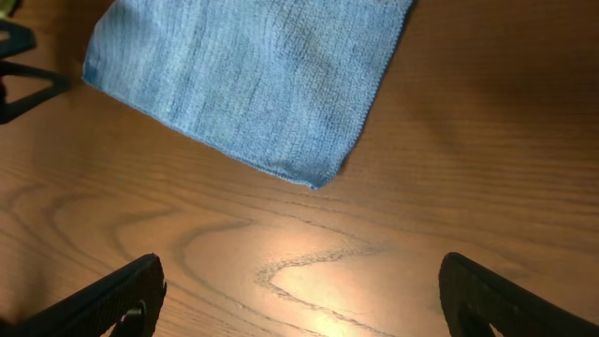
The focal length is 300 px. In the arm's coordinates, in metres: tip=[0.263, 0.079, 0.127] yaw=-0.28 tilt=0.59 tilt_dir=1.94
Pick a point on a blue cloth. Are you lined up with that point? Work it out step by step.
Blue cloth: pixel (253, 73)
Where the gripper would land: (369, 220)
Offset right in the picture: about -0.099 m
Offset up in the picture: about 0.121 m
Picture right, in the arm's axes = (cos(yaw), sin(yaw)) = (cos(-0.28), sin(-0.28)) = (0.961, -0.276)
Picture up, in the arm's axes = (-sin(yaw), cos(yaw)) = (0.276, 0.961)
Move = offset right * picture right + offset up * picture up = -0.099 * (0.961, -0.276) + 0.121 * (0.276, 0.961) = (-0.062, 0.144) m
Target = tip + move = (0.263, 0.079) + (-0.062, 0.144) = (0.201, 0.223) m
Distance to move = sqrt((-0.062)^2 + 0.144^2) = 0.157 m
Lined up (within 0.02 m)? 0.157 >= 0.02, so no
